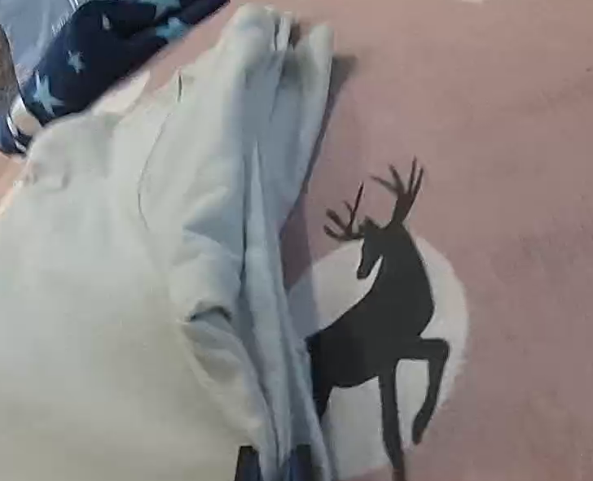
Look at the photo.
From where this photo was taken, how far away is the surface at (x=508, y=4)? Approx. 0.172 meters.
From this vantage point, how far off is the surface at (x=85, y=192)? Approx. 0.275 meters.
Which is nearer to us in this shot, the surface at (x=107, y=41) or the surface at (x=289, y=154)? The surface at (x=289, y=154).
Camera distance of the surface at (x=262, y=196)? Approx. 0.160 meters.
